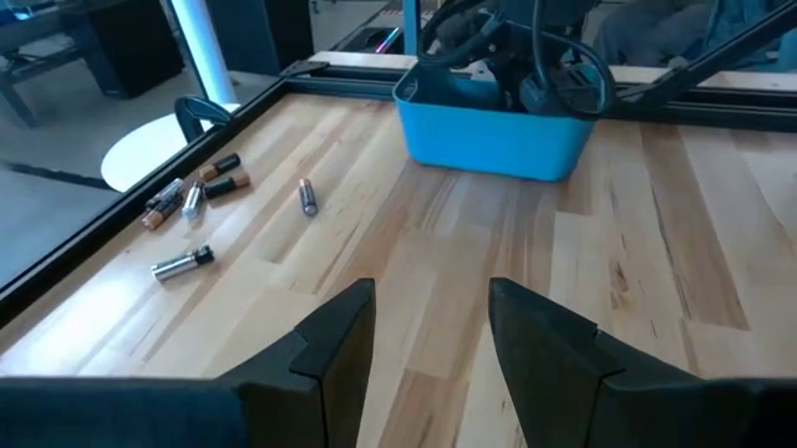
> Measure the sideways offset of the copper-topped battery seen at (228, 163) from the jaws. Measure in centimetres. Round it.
Roughly 21 centimetres left for the copper-topped battery seen at (228, 163).
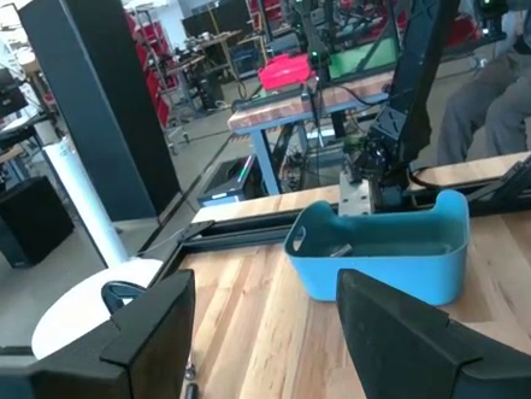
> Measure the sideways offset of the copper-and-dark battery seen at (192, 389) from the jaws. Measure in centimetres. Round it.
Roughly 6 centimetres left for the copper-and-dark battery seen at (192, 389).
